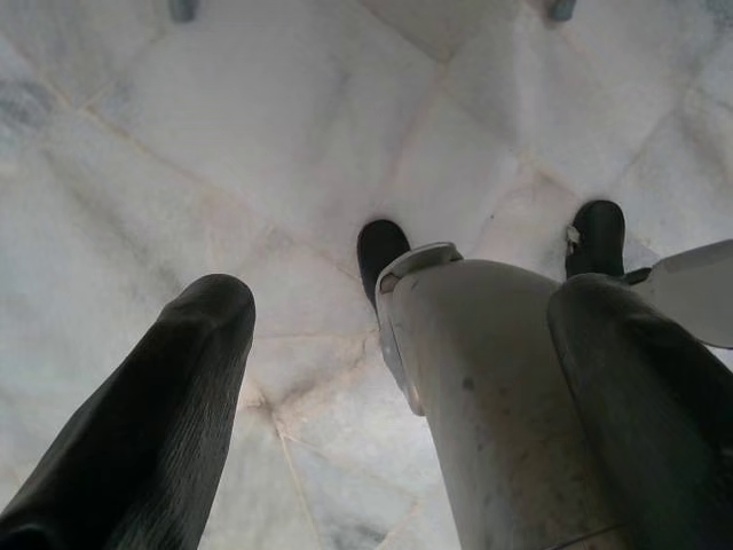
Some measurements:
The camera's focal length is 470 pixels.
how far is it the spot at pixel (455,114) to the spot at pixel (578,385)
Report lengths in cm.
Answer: ~54.2 cm
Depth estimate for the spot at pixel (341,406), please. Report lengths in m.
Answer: ~0.620 m
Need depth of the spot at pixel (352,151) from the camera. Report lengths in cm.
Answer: ~57.9 cm
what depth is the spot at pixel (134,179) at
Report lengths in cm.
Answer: ~57.3 cm
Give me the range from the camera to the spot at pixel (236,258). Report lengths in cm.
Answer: ~59.1 cm
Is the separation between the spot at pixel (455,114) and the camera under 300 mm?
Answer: no
